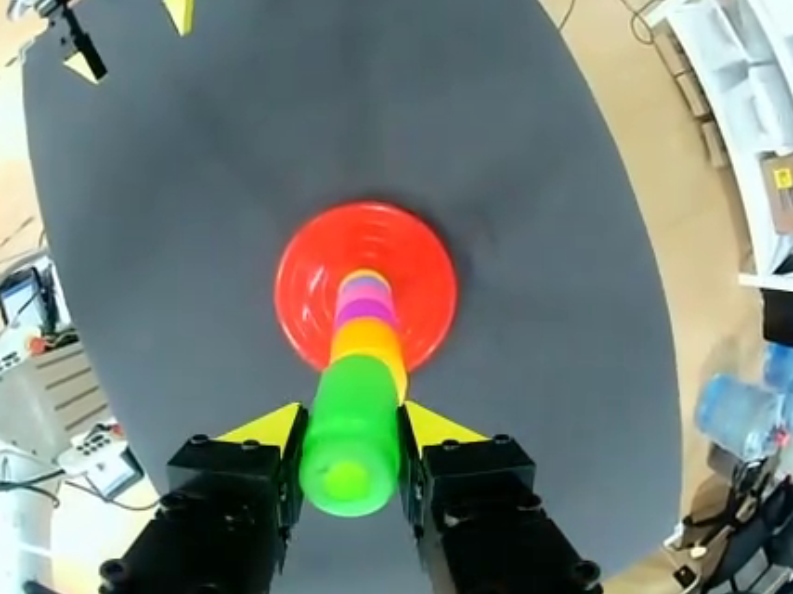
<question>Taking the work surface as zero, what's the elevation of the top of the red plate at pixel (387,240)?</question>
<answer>It reaches 21 mm.</answer>
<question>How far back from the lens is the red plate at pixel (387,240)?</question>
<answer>It's 353 mm away.</answer>
